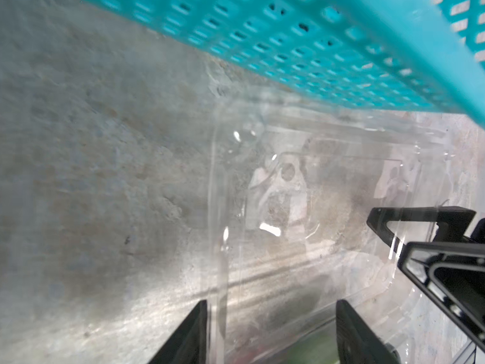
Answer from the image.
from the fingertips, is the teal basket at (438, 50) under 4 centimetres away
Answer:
No
